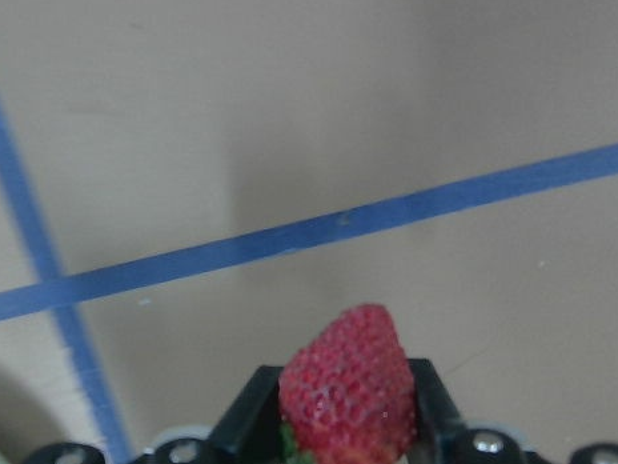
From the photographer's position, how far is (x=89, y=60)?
18.6cm

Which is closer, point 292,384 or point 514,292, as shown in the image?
point 292,384

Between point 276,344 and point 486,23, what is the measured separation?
0.124 m

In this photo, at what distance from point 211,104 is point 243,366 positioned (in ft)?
0.296

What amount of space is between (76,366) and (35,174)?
0.222 ft

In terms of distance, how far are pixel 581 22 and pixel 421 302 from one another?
0.331 feet

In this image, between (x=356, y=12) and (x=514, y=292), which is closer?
(x=356, y=12)

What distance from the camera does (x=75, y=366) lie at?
8.41 inches

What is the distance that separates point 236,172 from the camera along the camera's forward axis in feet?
0.651

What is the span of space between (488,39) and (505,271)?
0.076 metres

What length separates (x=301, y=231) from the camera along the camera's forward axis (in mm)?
205

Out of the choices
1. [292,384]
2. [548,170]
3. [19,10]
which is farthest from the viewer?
[548,170]

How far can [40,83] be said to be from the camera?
187 millimetres

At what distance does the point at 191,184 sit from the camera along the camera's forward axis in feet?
0.651

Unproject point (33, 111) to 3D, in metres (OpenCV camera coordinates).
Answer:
(-0.084, -0.037, 0.189)

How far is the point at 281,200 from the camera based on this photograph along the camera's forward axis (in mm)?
202

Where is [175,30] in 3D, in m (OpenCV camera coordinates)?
(-0.040, -0.060, 0.185)

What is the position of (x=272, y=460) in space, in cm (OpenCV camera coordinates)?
(-0.8, 4.9, 13.1)

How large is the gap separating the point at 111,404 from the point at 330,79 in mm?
135

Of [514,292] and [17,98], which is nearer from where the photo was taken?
[17,98]

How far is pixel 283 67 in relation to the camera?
190 mm

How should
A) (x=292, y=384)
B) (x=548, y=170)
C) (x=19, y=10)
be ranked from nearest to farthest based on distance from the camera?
(x=292, y=384)
(x=19, y=10)
(x=548, y=170)

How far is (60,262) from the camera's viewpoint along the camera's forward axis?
0.203 m
